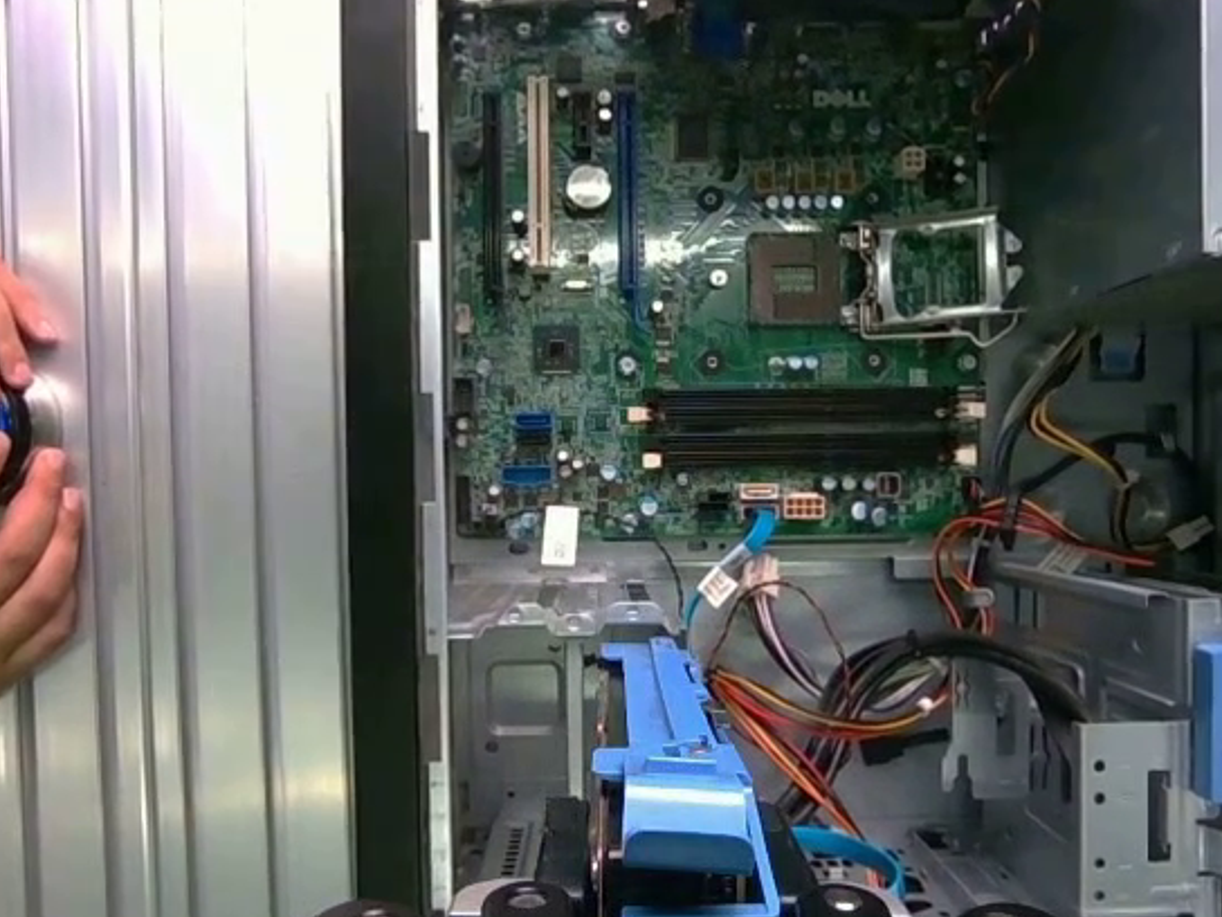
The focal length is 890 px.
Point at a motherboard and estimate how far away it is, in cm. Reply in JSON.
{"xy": [670, 189], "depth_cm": 41.0}
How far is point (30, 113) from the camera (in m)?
0.422
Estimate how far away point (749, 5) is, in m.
0.378
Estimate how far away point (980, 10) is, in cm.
39.8
